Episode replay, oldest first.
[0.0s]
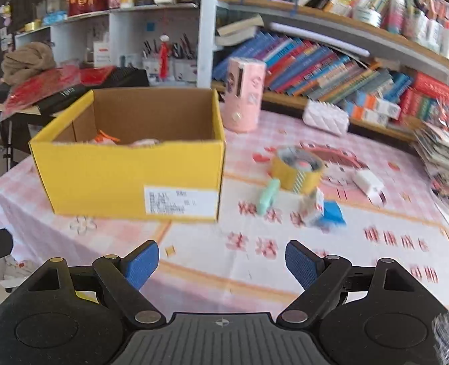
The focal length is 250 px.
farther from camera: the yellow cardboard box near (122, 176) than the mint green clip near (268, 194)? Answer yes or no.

No

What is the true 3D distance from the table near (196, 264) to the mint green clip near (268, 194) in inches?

5.6 inches

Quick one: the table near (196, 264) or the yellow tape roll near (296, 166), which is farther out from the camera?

The yellow tape roll

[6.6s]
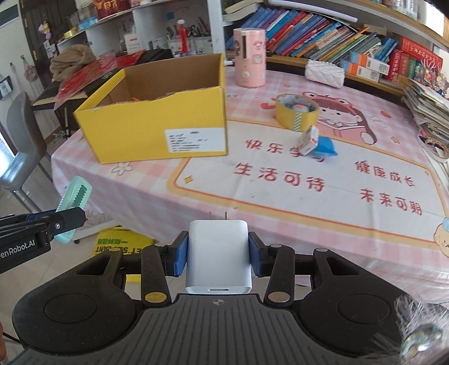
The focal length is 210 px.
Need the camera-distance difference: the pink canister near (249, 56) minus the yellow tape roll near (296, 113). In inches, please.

4.2 inches

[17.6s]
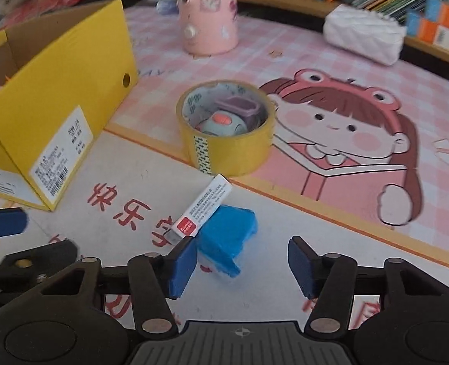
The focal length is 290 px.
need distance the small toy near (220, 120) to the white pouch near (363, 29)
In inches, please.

11.3 inches

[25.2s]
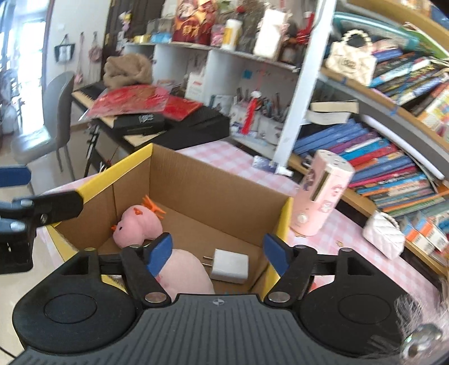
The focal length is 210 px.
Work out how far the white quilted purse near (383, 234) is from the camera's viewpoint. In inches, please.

14.6 inches

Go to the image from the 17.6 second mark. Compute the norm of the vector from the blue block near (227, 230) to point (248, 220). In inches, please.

0.6 inches

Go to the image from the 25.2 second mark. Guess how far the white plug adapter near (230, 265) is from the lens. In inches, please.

11.0 inches

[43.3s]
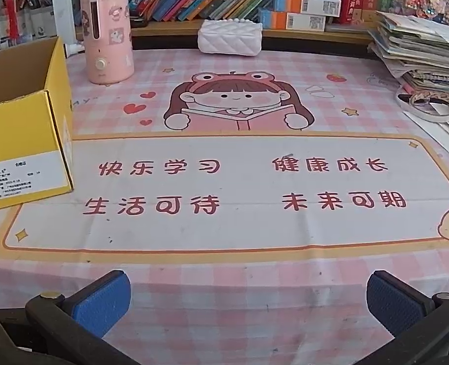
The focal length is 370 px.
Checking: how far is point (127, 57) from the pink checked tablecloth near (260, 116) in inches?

10.4 inches

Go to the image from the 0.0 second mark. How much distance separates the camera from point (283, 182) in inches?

15.6 inches

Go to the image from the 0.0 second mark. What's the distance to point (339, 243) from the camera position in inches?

12.2 inches

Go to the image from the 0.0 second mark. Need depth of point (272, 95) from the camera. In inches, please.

28.4 inches

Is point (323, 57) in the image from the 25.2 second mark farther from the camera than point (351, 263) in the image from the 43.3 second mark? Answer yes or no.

Yes

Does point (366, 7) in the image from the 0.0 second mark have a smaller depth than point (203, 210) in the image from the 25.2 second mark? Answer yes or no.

No

